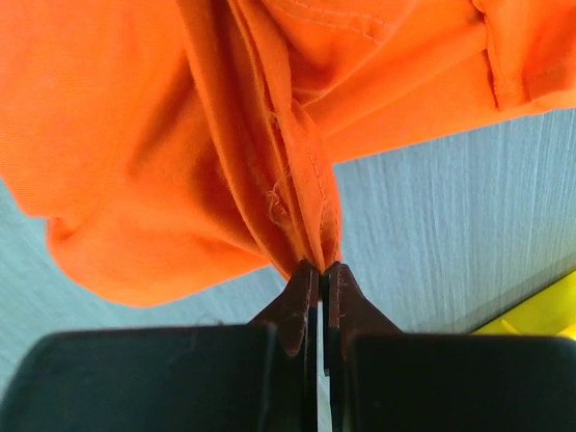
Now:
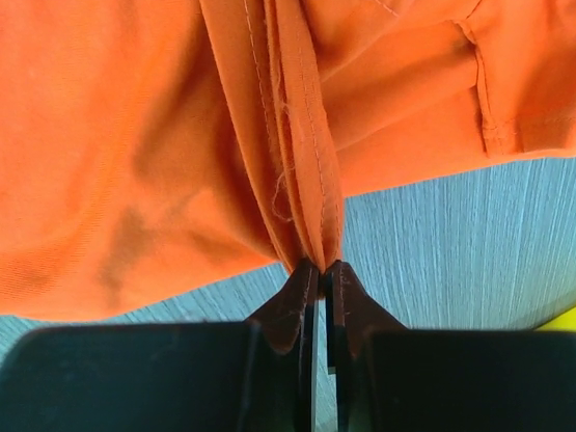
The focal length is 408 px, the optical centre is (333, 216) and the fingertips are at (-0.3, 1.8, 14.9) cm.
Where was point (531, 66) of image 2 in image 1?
[532, 26]
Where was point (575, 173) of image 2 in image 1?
out of view
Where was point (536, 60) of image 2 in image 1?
[535, 21]
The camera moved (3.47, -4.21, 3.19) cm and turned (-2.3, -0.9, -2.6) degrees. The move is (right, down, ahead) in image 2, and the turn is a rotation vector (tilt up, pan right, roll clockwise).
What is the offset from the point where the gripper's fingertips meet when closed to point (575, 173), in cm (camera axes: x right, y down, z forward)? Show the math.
Match in image 1: out of view, so can't triangulate
Depth by eye ≈ 27.6 cm
Right of the camera ≈ 16.6 cm
Down from the camera ≈ -2.9 cm
Offset = (right, down, depth) - fingertips = (16.6, -2.9, 27.6) - (-0.3, 1.8, 14.9) = (16.9, -4.7, 12.7) cm
Between the fingers? no
